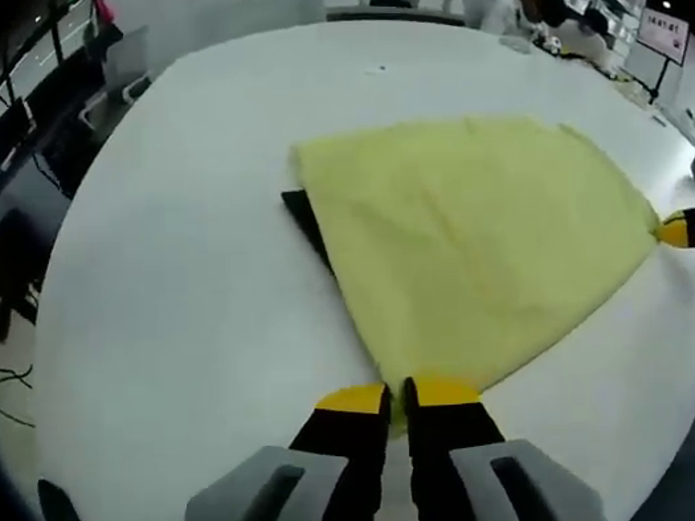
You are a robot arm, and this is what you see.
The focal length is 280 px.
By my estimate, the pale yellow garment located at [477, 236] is 6.3 inches from the camera.
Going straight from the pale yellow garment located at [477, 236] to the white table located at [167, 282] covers 8.1 inches.
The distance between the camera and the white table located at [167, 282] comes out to 6.4 inches.
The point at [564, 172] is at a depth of 7.8 inches.
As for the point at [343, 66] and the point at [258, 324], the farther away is the point at [343, 66].
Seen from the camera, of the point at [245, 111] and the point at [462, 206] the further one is the point at [245, 111].
